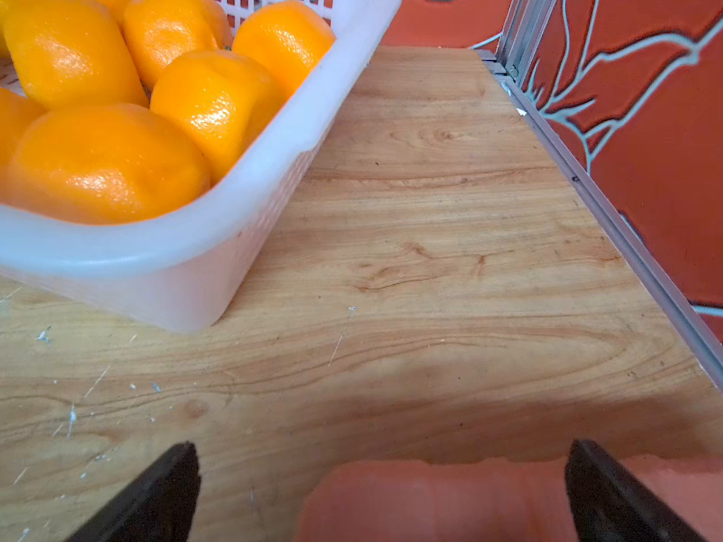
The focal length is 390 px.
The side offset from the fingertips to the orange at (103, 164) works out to 0.108 m left.
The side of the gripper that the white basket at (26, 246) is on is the left.
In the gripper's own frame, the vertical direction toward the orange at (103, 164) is up.
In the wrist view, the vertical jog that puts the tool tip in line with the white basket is 0.049 m up.
